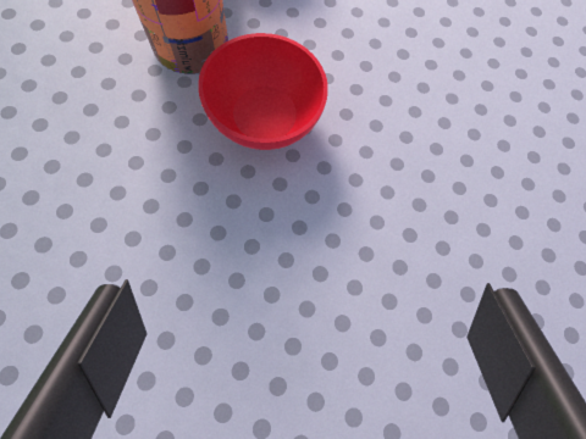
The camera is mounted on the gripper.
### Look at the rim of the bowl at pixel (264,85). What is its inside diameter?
9 centimeters.

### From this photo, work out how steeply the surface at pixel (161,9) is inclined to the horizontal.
90°.

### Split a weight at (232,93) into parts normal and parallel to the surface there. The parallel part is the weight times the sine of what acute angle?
46°.

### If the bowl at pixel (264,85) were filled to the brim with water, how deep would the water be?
4 centimeters.

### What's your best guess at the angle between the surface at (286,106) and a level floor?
1°.

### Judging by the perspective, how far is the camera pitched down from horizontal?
72°.

